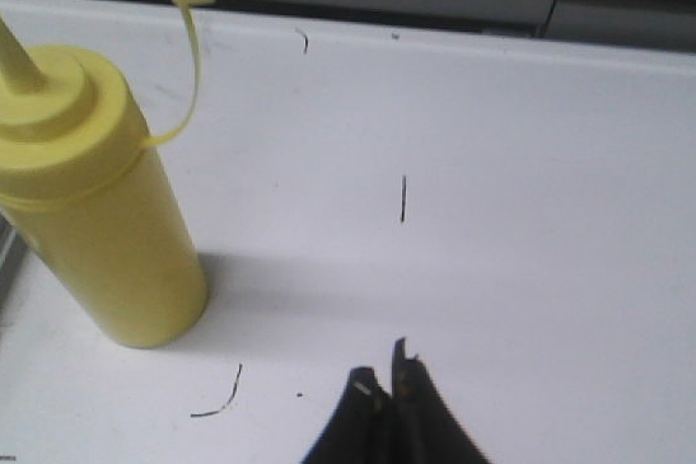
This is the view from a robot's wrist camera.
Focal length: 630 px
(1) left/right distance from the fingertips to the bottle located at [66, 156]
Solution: For the bottle located at [66, 156]: 10.7cm left.
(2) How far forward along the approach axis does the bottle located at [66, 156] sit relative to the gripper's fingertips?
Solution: About 10.7cm along the axis.
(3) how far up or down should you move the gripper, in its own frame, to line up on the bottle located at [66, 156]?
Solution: 2.4cm up relative to the gripper axis.
